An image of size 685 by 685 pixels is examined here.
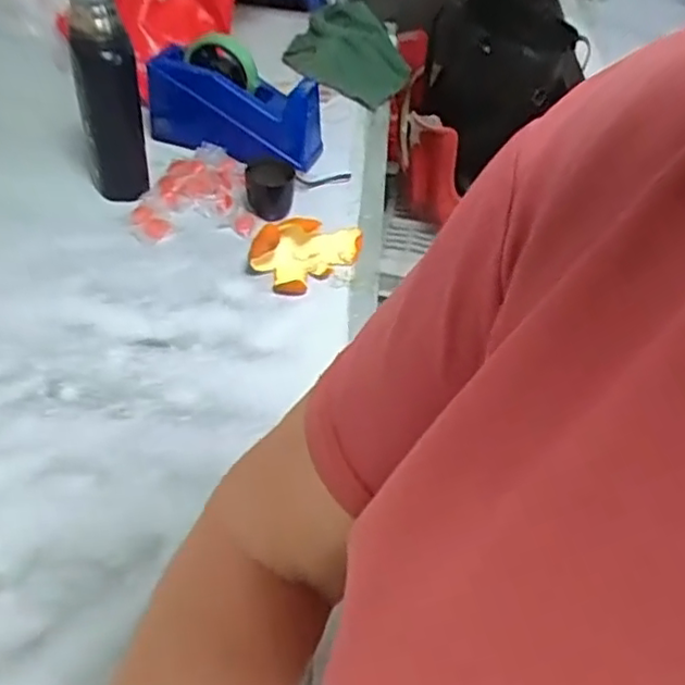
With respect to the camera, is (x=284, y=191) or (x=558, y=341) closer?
(x=558, y=341)

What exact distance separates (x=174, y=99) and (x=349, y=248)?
0.300 m

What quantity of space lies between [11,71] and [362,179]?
0.472 metres

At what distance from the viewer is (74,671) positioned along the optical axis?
0.418m

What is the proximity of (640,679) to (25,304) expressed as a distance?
0.603 meters

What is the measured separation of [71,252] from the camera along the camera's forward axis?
68.1 centimetres

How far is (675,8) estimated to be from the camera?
1.462 metres

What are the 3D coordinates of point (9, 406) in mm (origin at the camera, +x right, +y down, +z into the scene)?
(-262, 50, 549)

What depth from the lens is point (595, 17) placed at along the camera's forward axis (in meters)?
1.263

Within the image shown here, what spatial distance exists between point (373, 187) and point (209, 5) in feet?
1.422

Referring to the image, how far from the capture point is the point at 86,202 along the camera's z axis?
0.756 m

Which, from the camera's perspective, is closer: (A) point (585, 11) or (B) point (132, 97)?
(B) point (132, 97)

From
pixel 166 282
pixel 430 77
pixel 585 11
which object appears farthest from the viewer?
pixel 585 11

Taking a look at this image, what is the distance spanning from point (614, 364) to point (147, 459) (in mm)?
414

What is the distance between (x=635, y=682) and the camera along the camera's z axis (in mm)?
169

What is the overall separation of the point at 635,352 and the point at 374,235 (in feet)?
2.118

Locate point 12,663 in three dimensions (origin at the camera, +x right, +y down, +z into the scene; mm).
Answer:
(-198, 193, 419)

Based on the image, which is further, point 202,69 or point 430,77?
point 430,77

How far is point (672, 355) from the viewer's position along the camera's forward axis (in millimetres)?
171

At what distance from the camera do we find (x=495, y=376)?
0.683ft

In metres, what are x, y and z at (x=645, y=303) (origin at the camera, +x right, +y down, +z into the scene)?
(0.078, -0.010, 0.180)

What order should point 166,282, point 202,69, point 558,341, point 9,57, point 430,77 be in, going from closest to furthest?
1. point 558,341
2. point 166,282
3. point 202,69
4. point 9,57
5. point 430,77

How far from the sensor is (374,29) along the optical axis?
1.167 m
